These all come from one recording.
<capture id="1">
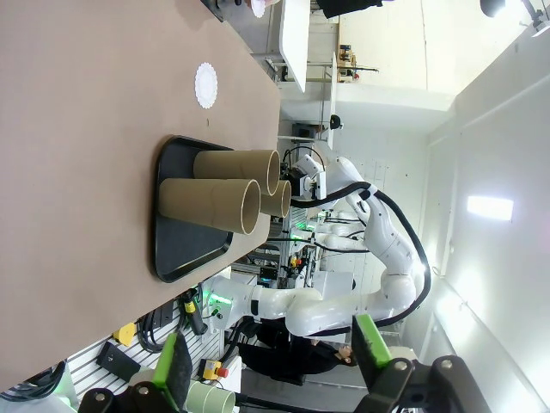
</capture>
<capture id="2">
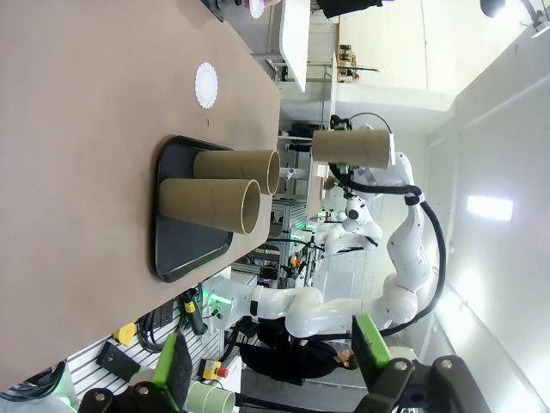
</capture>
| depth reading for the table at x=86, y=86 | 1.0 feet |
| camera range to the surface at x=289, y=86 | 13.3 feet |
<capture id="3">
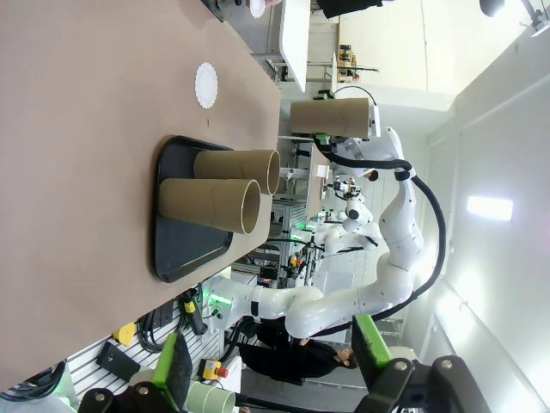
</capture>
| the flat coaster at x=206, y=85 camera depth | 2.1 feet |
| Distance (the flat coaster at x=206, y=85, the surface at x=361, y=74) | 13.0 feet |
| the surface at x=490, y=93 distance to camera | 8.6 feet |
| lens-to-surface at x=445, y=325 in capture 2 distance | 9.8 feet |
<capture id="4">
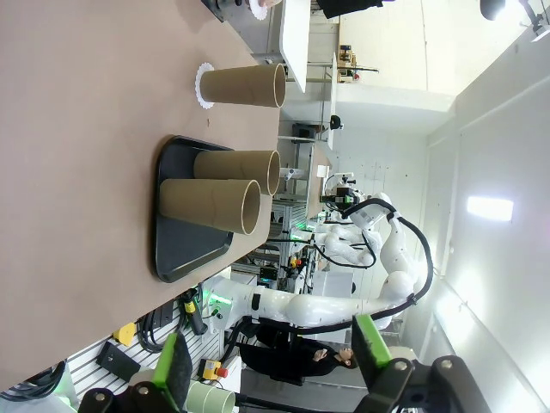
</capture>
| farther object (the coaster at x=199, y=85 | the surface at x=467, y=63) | The surface at x=467, y=63 |
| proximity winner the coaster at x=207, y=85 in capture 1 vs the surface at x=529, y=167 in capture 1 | The coaster at x=207, y=85 in capture 1 |
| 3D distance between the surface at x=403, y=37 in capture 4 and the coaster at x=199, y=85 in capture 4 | 14.1 feet |
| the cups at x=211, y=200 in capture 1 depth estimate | 1.5 feet |
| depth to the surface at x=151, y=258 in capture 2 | 1.7 feet |
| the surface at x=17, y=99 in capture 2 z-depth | 0.7 feet |
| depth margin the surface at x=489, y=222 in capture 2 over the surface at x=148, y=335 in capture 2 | 5.9 feet |
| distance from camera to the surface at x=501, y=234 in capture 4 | 7.4 feet |
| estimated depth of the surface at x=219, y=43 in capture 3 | 2.1 feet |
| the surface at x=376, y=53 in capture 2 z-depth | 12.5 feet |
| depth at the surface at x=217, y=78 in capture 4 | 1.9 feet |
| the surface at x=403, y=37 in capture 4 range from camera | 12.0 feet |
